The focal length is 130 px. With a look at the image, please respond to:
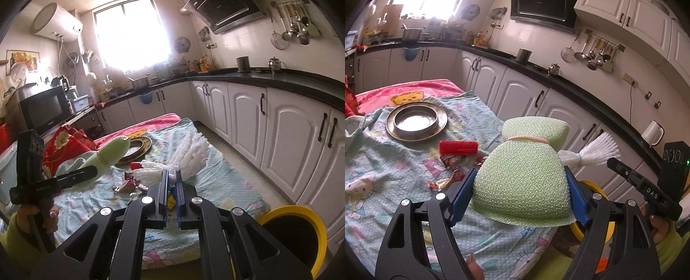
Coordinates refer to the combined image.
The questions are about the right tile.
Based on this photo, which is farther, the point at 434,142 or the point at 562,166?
the point at 434,142

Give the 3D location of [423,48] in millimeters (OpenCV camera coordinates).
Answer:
(-960, -907, 872)

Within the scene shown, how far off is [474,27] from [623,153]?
7.874 feet

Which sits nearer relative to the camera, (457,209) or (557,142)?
(457,209)

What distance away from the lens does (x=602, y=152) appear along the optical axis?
18.7 centimetres

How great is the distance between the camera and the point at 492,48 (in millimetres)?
1610

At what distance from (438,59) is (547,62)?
48.03 inches

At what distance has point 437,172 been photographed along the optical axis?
0.228 metres

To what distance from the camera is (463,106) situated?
0.446 metres

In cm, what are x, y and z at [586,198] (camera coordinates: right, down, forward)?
(4.3, 3.9, 6.9)

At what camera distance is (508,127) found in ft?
0.478

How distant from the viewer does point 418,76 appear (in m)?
1.022

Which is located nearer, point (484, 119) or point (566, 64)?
point (484, 119)

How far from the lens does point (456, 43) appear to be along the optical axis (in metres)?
1.323

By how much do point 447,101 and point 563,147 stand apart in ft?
2.437

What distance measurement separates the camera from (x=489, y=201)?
84 mm

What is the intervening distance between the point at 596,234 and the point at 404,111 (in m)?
0.468
